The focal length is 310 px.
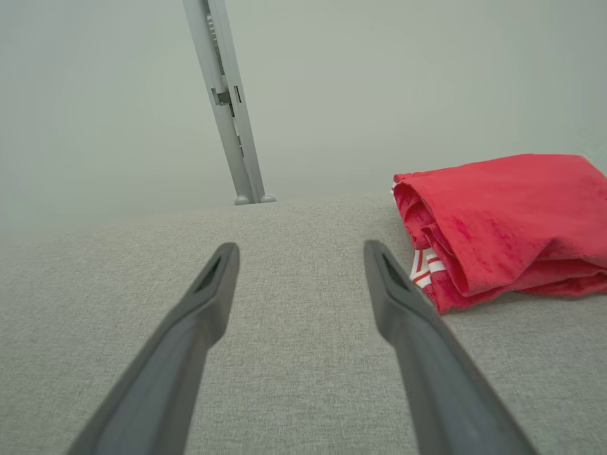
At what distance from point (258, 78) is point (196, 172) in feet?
0.920

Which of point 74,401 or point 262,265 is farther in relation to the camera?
point 262,265

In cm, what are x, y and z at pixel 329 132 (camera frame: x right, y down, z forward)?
(5.7, -21.0, 69.5)

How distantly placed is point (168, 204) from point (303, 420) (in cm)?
75.0

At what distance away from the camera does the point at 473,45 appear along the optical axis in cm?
59.3

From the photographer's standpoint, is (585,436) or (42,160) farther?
(42,160)

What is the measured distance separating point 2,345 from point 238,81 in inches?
22.98

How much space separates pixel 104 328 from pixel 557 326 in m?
0.376

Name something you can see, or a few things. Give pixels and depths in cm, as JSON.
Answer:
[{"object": "folded garment", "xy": [518, 222], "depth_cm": 24.1}]

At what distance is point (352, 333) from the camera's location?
0.805 ft

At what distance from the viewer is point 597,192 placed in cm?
28.2

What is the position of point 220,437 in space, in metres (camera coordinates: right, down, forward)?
(-0.053, 0.135, 0.195)

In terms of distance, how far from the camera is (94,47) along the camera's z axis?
2.065ft

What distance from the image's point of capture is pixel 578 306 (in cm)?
24.5

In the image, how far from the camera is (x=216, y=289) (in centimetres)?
8.5

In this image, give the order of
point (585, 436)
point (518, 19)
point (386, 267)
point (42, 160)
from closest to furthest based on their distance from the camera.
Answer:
point (386, 267) < point (585, 436) < point (518, 19) < point (42, 160)

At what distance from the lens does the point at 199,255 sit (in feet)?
1.174

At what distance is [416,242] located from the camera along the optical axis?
275mm
